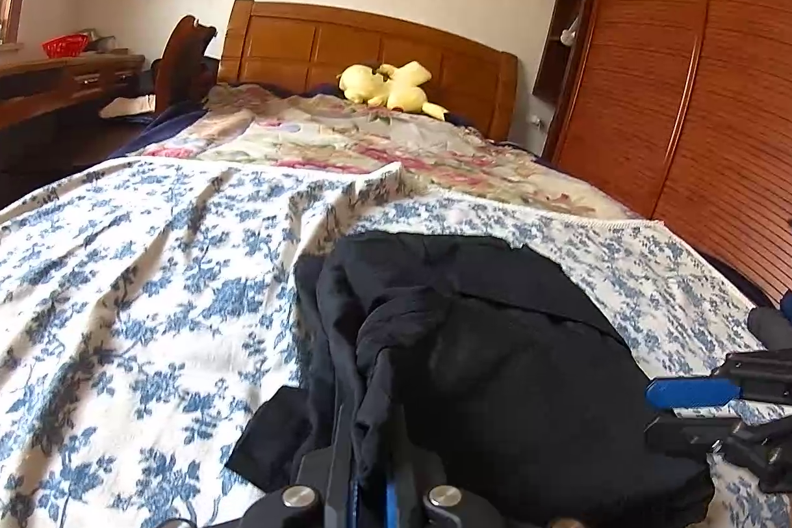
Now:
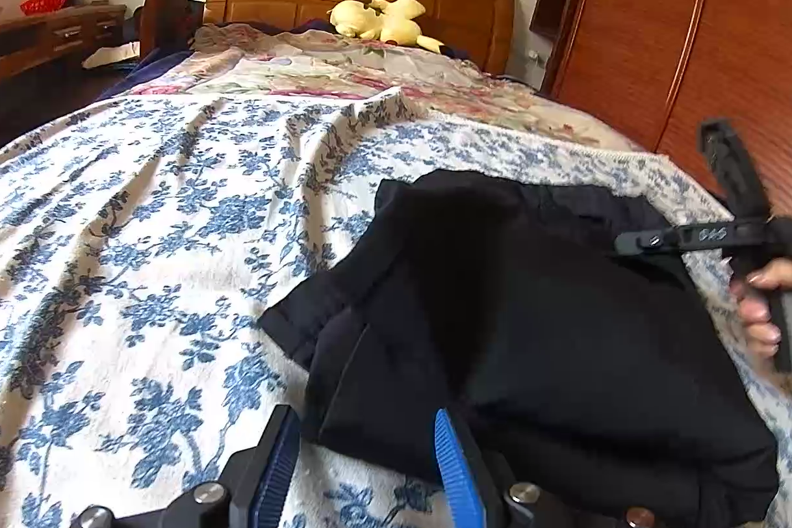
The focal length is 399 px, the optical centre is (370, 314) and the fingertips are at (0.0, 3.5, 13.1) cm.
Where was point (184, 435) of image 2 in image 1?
[184, 501]
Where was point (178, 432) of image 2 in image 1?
[178, 498]
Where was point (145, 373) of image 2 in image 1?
[151, 444]
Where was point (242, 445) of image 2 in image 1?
[232, 513]
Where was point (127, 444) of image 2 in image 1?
[134, 504]
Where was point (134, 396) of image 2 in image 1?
[141, 464]
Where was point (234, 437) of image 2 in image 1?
[226, 506]
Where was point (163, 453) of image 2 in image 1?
[165, 514]
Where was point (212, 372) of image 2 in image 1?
[210, 449]
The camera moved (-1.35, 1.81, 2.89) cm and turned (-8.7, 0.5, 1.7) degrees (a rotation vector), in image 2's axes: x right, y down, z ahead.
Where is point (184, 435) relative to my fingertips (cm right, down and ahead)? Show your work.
Same point in image 1: (184, 501)
Lens distortion: too large to triangulate
Depth: about 14.4 cm
Right of the camera: about -7.5 cm
Down from the camera: about 4.9 cm
Offset = (right, down, depth) - fingertips = (-7.5, 4.9, 14.4) - (0.0, 3.5, 13.1) = (-7.5, 1.4, 1.3) cm
Would the fingertips close on that exact spot? no
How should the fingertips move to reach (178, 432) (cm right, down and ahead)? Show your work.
Same point in image 1: (178, 498)
Lens distortion: too large to triangulate
Depth: about 14.4 cm
Right of the camera: about -7.8 cm
Down from the camera: about 4.8 cm
Offset = (right, down, depth) - fingertips = (-7.8, 4.8, 14.4) - (0.0, 3.5, 13.1) = (-7.8, 1.3, 1.3) cm
Would the fingertips close on that exact spot? no
